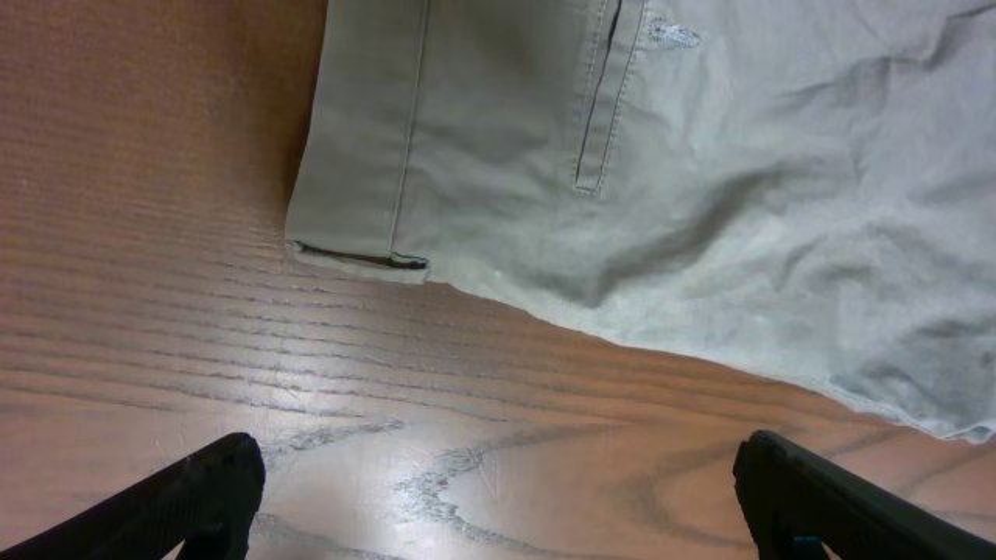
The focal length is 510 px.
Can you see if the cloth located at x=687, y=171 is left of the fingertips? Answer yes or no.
No
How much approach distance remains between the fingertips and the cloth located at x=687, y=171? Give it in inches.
About 6.3 inches.
